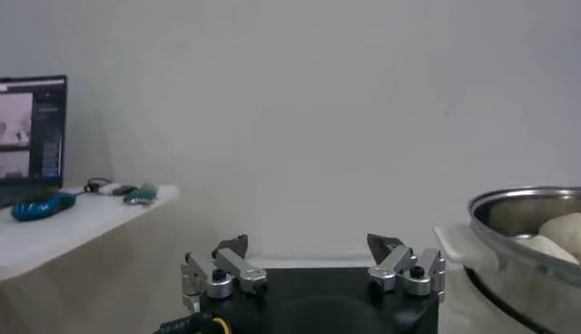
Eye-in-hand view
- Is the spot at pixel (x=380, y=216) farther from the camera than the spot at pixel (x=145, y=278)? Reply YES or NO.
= NO
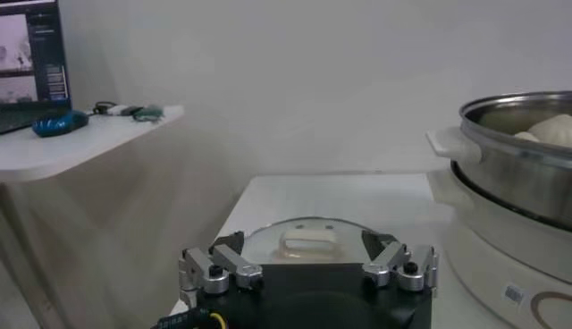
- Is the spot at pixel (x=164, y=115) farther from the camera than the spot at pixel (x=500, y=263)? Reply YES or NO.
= YES
